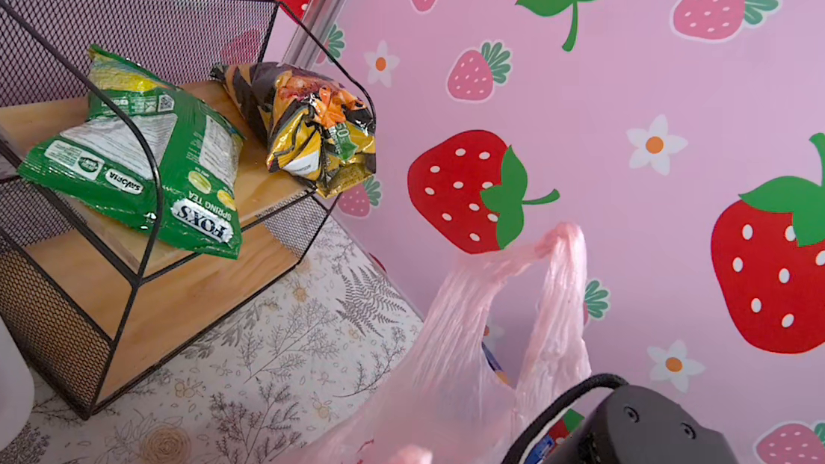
Question: If I want a cropped picture showing the yellow-black packet at (303, 113) without the green packet at (89, 163), should I cut from the left or right side?
Answer: left

Question: If the robot finishes with the green packet at (89, 163) and moves on to the yellow-black packet at (303, 113), is its sideways motion in the image to the right or left?
Answer: right

